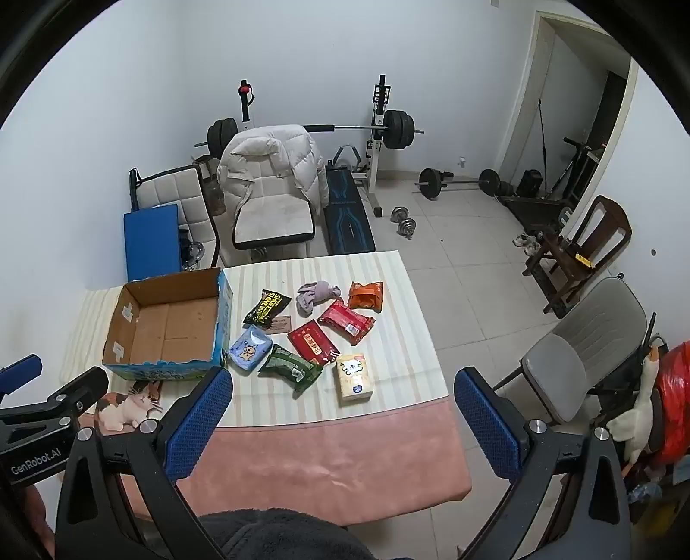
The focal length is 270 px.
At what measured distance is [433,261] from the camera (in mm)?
1761

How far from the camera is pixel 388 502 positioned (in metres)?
0.398

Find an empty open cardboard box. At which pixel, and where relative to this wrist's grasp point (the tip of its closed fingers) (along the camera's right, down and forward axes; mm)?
(166, 325), offset (-485, 55, 472)

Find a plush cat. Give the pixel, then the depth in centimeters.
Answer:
(129, 403), 46.3 centimeters

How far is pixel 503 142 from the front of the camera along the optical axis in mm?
2102

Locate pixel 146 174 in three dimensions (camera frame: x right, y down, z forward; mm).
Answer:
(-1070, -635, 1036)

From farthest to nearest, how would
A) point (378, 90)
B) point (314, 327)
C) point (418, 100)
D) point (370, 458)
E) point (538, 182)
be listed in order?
1. point (538, 182)
2. point (418, 100)
3. point (378, 90)
4. point (314, 327)
5. point (370, 458)

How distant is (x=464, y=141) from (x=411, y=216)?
1066 millimetres

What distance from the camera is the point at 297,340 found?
60.7 cm

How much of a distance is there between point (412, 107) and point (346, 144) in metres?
0.681

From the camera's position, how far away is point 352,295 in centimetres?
67.2

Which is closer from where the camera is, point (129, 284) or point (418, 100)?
point (129, 284)

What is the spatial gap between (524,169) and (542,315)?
1913mm

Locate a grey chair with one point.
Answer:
[582, 344]

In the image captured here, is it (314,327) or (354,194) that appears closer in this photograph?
(314,327)

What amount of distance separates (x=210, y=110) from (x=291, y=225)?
1.346m

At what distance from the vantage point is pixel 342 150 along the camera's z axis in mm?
2052

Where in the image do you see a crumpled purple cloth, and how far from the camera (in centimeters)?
(317, 293), 65.7 centimeters

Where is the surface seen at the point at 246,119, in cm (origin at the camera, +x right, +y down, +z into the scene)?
(-68.4, -120.2, 147.9)

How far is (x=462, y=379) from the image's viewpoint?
104 millimetres

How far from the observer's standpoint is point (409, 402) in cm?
53.2
